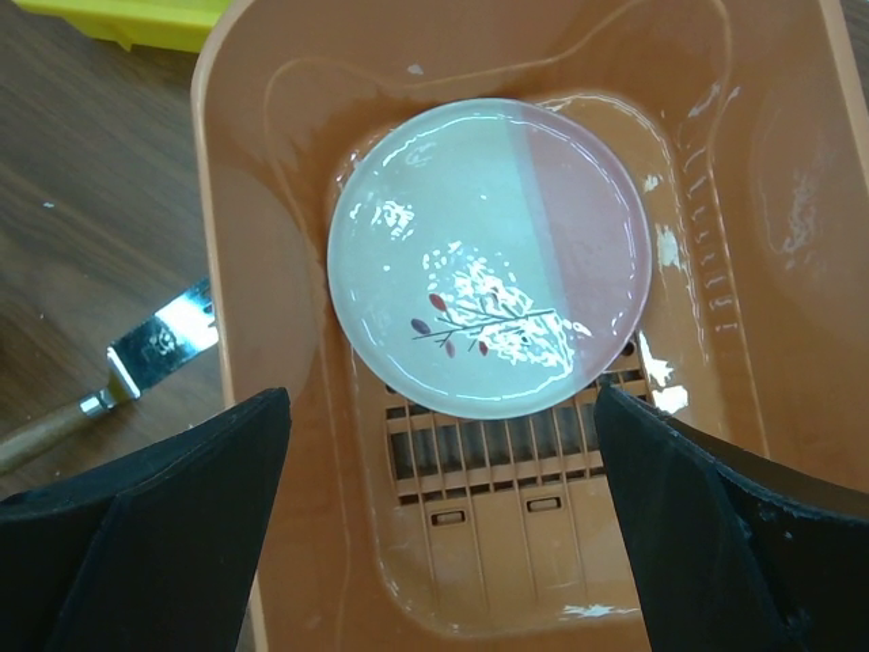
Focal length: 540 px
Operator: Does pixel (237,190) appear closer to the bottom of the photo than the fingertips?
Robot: no
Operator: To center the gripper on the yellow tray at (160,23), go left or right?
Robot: left
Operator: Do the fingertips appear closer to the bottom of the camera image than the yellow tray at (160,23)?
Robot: yes
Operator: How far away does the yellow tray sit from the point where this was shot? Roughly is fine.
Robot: 36 cm
